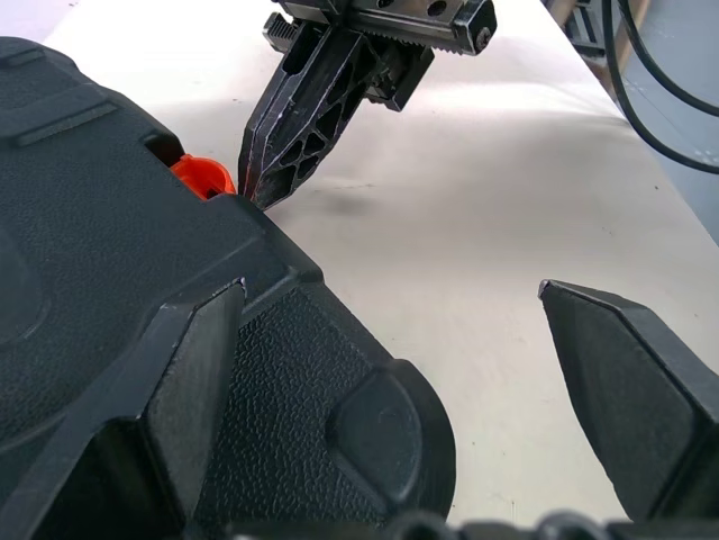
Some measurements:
* **depth to the spot at (89, 363) (centimetres):** 9.8
* **the spot at (355, 379) camera distance (centimetres):** 11.4
* **dist the spot at (253, 384) to the spot at (325, 420) (centimetres):** 2.0
* **which nearer the spot at (352, 464) or the spot at (688, 236):** spot at (352, 464)
* **depth difference (the spot at (44, 91) farther than the spot at (325, 420)) (centimetres):** 3.6
* **the spot at (253, 384) z distance from camera (centimetres):** 11.1
* **line length the spot at (89, 363) to the spot at (352, 464) (centimetres):** 6.4
